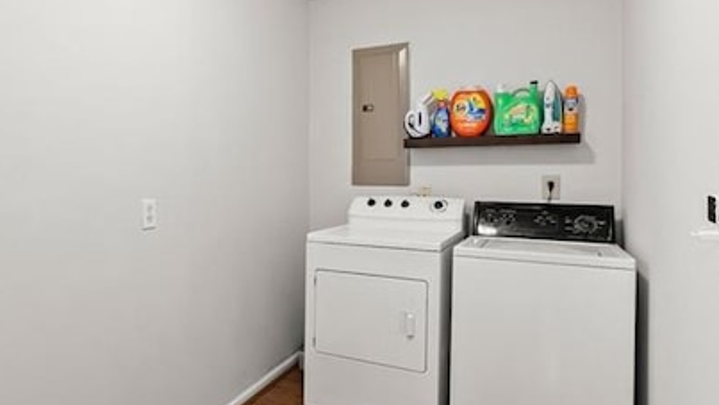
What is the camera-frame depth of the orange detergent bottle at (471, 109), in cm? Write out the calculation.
Opposite edges: (471, 87), (471, 138)
Real size across the line of sight ≈ 28.5 cm
Size in pixels = 138 - 87 = 51 px
Focal length ≈ 440 px
Distance from the camera = focal length × real size / size in pixels = 440 × 28.5 / 51 = 245.9 cm
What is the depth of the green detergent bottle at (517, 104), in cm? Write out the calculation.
Opposite edges: (530, 81), (530, 135)
Real size across the line of sight ≈ 29.0 cm
Size in pixels = 135 - 81 = 54 px
Distance from the camera = focal length × real size / size in pixels = 440 × 29.0 / 54 = 236.3 cm
